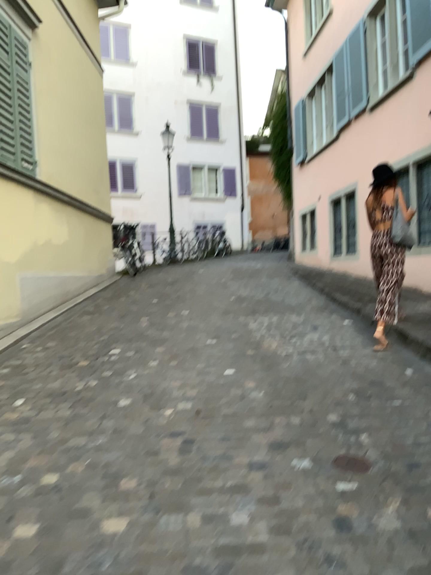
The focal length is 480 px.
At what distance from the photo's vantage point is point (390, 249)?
4.49m

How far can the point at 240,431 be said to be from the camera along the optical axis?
2793mm

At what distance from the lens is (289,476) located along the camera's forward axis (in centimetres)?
233

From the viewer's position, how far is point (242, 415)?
3000mm

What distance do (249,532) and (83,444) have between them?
3.75 feet

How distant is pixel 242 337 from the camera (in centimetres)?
484

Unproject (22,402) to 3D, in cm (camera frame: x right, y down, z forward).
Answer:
(-131, 83, 329)

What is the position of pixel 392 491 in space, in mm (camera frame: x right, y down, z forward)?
(812, 959, 2188)

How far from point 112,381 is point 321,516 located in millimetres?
2037

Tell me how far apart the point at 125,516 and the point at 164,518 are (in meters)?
0.16

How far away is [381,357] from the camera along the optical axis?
4.02m

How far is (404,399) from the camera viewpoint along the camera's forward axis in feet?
10.4

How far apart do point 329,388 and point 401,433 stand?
74cm

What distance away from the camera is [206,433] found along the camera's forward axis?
277cm

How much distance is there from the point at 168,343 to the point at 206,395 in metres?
1.39

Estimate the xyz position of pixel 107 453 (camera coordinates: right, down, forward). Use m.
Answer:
(-0.57, 0.92, 2.56)

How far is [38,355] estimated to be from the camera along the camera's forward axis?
437cm
